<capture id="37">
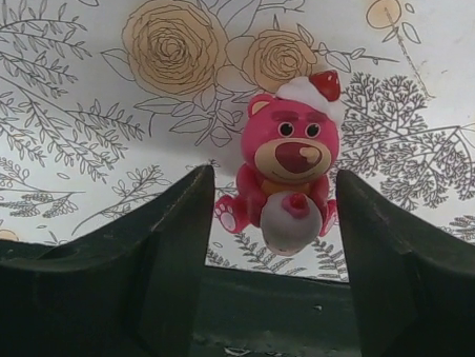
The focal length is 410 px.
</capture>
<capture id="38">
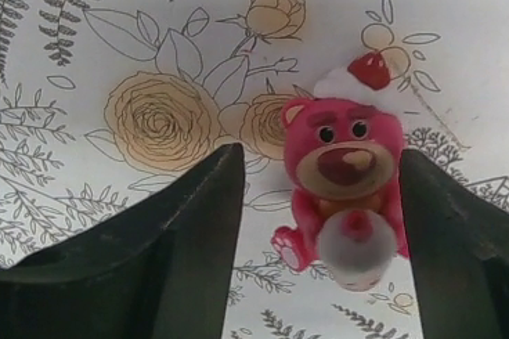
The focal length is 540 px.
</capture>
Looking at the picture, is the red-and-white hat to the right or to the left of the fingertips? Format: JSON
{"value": "right"}
